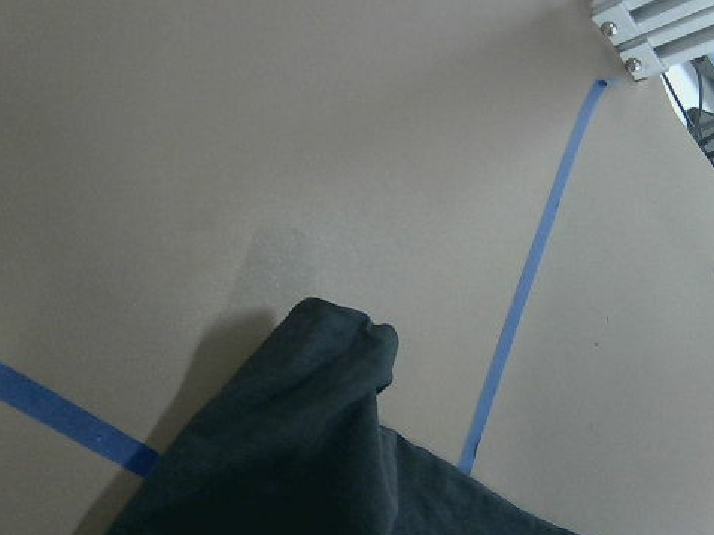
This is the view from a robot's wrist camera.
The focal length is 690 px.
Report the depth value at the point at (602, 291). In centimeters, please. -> 43.6
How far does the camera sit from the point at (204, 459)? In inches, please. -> 9.9
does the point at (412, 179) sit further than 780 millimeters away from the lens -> No.
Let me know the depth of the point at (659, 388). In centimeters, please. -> 46.3
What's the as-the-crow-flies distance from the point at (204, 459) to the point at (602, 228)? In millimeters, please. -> 303
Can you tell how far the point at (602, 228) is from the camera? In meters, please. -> 0.445
